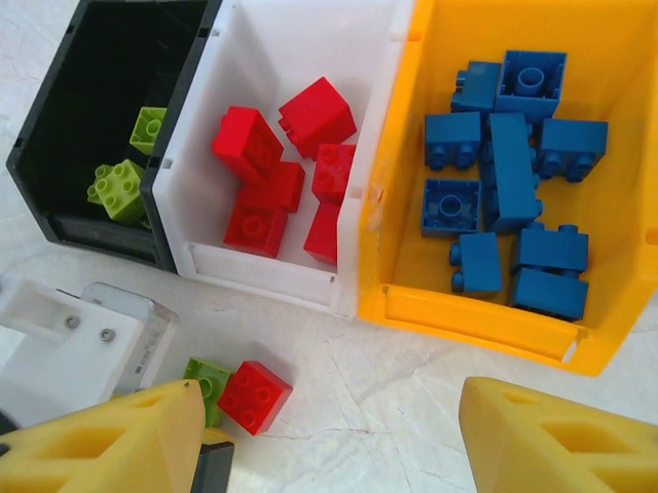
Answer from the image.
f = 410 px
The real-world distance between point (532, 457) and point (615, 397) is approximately 19.6 cm.
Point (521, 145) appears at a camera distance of 22.2 cm.
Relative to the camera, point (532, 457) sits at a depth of 6.2 cm.
